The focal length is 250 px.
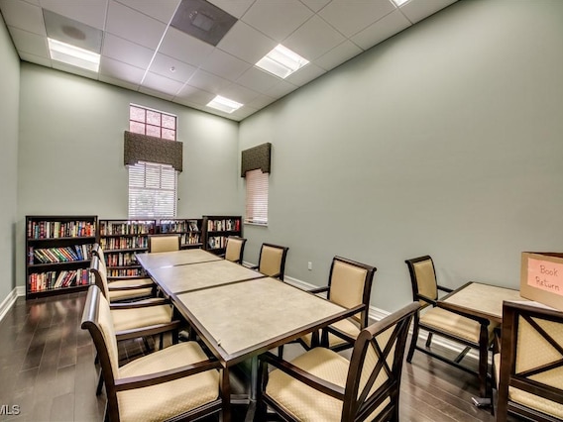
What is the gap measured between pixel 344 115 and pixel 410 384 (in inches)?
124

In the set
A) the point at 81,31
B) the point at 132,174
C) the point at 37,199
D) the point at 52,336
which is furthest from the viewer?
the point at 132,174

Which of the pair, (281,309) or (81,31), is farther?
(81,31)

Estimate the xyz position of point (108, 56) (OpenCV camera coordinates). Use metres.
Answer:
(-2.44, -2.16, 3.31)

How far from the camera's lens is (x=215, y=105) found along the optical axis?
4.94 m

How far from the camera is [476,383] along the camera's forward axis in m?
2.02

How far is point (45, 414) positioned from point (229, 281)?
4.61 ft

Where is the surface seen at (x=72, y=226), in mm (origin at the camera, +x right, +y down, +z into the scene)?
(-3226, 236, 3608)

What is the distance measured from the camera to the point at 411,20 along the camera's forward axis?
111 inches

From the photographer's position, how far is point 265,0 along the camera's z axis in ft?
8.19

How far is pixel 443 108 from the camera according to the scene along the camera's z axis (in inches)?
104

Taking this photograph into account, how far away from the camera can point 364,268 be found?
6.53 feet

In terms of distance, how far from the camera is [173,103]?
4767 mm

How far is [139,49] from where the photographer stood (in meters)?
3.16

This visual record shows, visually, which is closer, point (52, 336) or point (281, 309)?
point (281, 309)

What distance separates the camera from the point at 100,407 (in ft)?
5.19

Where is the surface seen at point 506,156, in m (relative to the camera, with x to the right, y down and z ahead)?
(1.97, -0.48, 2.27)

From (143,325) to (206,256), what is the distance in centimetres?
138

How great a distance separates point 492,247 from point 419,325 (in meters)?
0.98

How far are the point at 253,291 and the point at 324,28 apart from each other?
9.89ft

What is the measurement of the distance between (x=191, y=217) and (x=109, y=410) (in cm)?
427

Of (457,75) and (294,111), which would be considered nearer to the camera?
(457,75)

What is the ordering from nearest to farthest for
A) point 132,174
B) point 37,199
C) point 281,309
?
point 281,309
point 37,199
point 132,174
